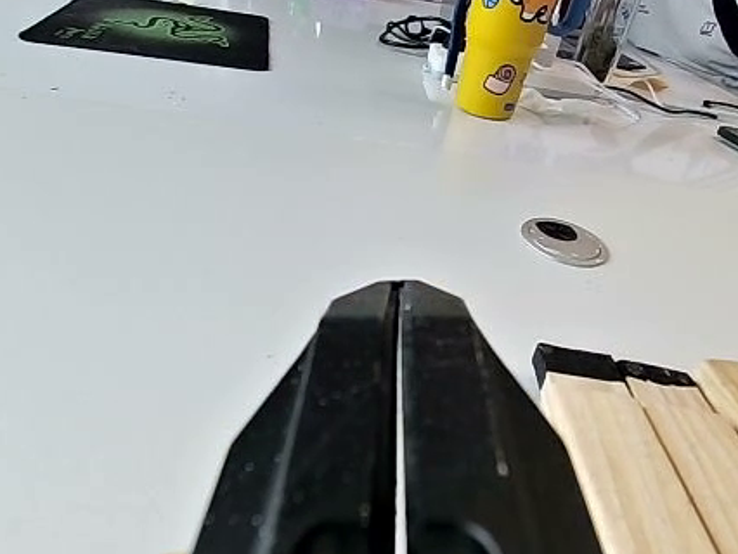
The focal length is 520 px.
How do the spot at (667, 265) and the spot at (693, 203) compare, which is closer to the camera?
the spot at (667, 265)
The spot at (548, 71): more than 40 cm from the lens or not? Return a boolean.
true
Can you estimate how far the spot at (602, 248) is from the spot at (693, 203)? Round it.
17 cm
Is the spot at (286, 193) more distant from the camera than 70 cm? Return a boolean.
false
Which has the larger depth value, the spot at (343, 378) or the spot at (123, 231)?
the spot at (123, 231)
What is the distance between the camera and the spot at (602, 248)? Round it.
35 cm
